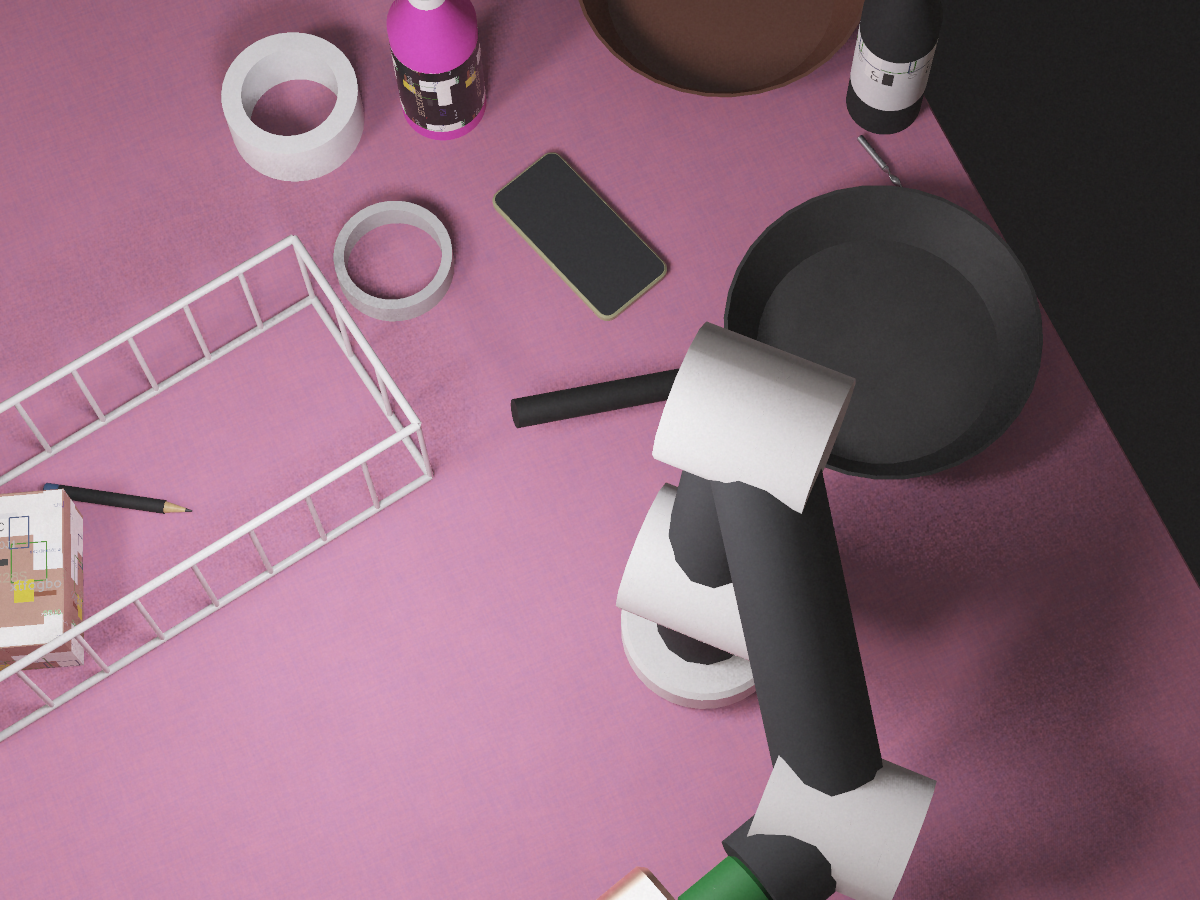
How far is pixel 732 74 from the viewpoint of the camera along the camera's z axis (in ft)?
6.08

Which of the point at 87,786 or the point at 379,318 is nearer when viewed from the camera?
the point at 87,786

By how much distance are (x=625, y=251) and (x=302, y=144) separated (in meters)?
0.26

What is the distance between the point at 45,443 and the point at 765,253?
0.56 metres

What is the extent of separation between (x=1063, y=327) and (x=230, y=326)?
116.2 centimetres

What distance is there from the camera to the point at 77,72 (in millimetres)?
1863

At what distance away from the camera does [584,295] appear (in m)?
1.78

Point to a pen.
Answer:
[118,499]

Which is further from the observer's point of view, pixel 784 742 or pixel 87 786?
pixel 87 786

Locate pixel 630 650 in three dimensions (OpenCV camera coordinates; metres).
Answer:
(0.022, 0.145, 1.663)

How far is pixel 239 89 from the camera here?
5.914 feet

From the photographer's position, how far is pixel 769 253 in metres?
1.77

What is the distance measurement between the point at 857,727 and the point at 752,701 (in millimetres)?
230

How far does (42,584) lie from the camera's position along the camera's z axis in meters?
1.65

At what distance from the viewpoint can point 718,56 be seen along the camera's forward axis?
185.7 cm

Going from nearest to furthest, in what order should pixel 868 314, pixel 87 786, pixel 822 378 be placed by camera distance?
pixel 822 378, pixel 87 786, pixel 868 314

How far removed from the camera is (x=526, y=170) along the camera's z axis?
182.0 cm

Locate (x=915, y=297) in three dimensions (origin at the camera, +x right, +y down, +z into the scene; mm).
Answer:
(244, -118, 1785)
